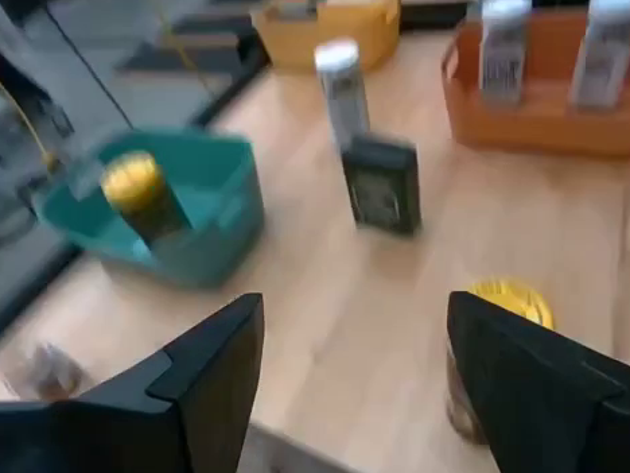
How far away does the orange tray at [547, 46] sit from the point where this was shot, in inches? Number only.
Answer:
18.5
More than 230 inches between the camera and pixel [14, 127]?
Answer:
nope
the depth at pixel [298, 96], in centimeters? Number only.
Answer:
61.3
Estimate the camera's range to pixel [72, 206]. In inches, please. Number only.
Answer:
17.7
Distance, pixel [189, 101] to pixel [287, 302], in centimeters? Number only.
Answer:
249.1
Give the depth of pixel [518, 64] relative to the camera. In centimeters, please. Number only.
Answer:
44.1
